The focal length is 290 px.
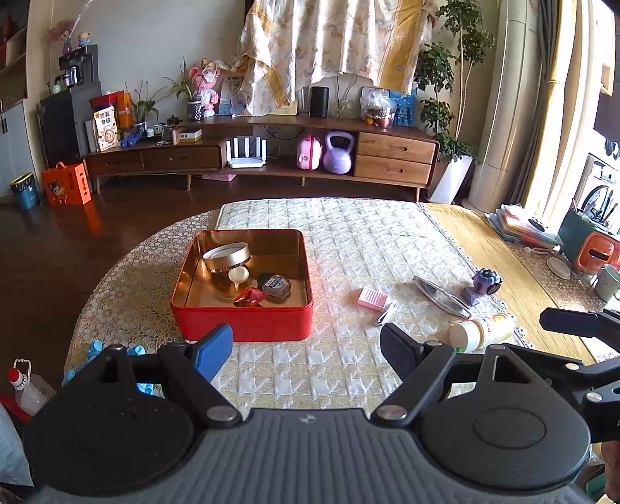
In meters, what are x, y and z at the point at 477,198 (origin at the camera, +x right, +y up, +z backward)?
(1.200, 0.421, -1.759)

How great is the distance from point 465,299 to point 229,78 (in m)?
1.898

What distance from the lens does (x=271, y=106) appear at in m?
1.680

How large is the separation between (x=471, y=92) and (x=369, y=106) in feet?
2.432

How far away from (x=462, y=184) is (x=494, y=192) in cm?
27.4

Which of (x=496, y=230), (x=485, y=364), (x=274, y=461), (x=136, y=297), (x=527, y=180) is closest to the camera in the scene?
(x=274, y=461)

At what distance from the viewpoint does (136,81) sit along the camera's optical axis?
158.8 centimetres

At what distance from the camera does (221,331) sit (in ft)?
0.412

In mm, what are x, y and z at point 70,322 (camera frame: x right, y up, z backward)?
(-998, -271, -902)

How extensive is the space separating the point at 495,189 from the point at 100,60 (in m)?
3.108

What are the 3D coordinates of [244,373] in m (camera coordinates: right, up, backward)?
(-0.075, -0.139, -0.327)

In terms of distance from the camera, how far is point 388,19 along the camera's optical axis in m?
1.296

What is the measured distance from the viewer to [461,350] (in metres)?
0.342

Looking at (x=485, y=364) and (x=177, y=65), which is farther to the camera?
(x=177, y=65)

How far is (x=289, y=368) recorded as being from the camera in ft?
1.104

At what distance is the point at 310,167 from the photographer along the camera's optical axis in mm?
1725

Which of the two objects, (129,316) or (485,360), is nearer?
(485,360)

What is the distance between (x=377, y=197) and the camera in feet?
5.985

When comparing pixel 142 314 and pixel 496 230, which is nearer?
pixel 142 314

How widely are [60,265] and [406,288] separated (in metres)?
1.670

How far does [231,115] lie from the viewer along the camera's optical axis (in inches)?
68.05

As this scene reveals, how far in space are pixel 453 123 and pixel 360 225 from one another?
154.0 cm

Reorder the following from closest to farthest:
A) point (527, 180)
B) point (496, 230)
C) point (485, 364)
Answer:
point (485, 364)
point (496, 230)
point (527, 180)
